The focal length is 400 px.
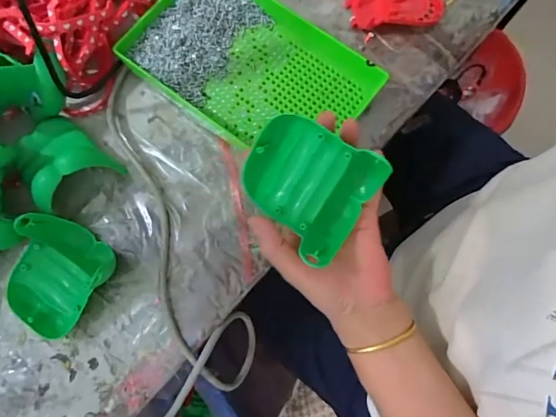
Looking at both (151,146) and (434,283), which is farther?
(151,146)

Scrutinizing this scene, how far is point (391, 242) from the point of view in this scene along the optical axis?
625 millimetres

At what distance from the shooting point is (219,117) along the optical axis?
41.5 centimetres

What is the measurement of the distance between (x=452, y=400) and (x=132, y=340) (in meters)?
0.28

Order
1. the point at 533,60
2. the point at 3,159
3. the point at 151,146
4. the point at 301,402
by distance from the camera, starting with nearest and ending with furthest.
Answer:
1. the point at 3,159
2. the point at 151,146
3. the point at 301,402
4. the point at 533,60

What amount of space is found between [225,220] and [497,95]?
0.78 metres

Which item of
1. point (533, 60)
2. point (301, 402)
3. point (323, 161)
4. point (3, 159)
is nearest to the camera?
point (323, 161)

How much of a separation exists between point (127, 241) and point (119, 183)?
63 millimetres

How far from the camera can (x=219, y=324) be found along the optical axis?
0.39m

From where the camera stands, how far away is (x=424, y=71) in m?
0.45

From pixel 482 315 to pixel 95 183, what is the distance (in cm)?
36.4

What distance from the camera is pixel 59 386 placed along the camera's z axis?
0.36 m

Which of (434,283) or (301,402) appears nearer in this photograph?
(434,283)

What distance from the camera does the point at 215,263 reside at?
0.40 m

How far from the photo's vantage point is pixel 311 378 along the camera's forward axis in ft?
1.66

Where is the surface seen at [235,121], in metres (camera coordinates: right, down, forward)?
(-0.045, -0.090, 0.416)

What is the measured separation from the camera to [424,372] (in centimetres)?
30.7

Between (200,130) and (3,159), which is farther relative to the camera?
(200,130)

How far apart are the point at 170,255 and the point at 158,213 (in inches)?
1.78

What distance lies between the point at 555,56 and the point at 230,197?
126.1cm

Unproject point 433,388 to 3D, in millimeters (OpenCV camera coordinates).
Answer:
(113, 131, 300)

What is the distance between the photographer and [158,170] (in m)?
0.42

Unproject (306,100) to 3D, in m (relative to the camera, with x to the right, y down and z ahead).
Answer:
(0.029, -0.112, 0.423)
